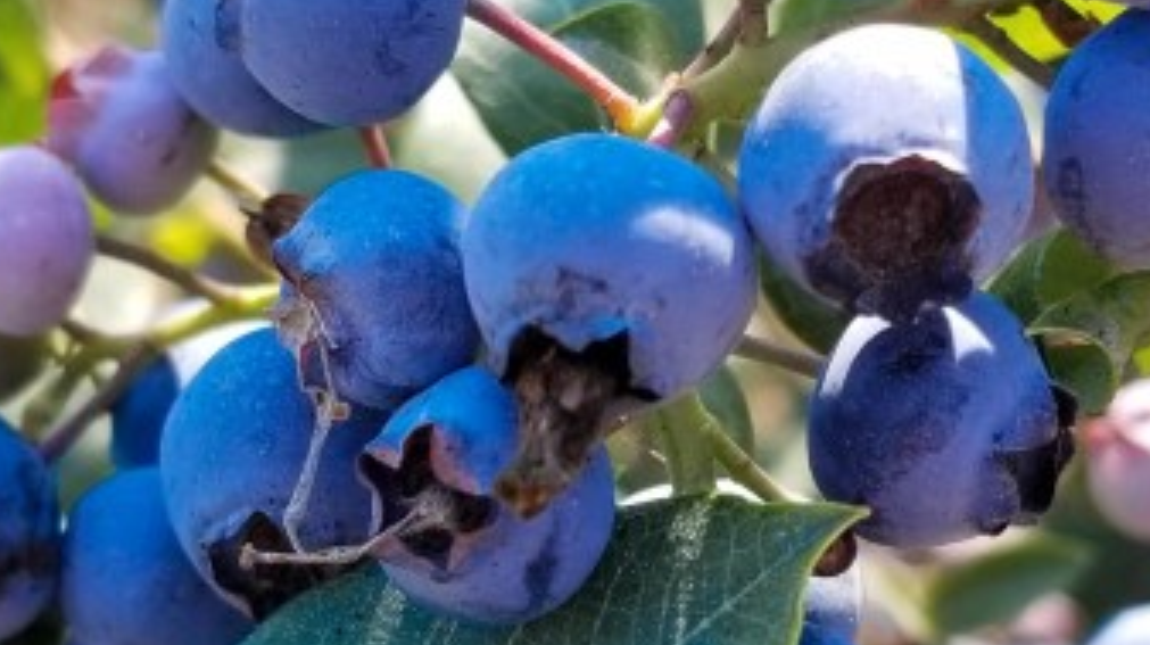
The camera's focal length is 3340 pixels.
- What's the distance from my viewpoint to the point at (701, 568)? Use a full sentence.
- The point at (701, 568) sits 15.4 cm from the camera.
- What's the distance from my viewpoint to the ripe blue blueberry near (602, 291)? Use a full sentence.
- The ripe blue blueberry near (602, 291) sits 14.6 cm from the camera.
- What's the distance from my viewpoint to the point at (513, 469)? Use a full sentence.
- The point at (513, 469) sits 14.8 cm from the camera.
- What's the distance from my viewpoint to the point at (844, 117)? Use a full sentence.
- The point at (844, 117) sits 15.0 cm from the camera.
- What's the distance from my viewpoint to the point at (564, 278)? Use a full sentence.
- The point at (564, 278) sits 14.6 cm from the camera.
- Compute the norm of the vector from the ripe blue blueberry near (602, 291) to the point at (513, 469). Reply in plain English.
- Straight-line distance, the ripe blue blueberry near (602, 291) to the point at (513, 469): 0.9 cm.
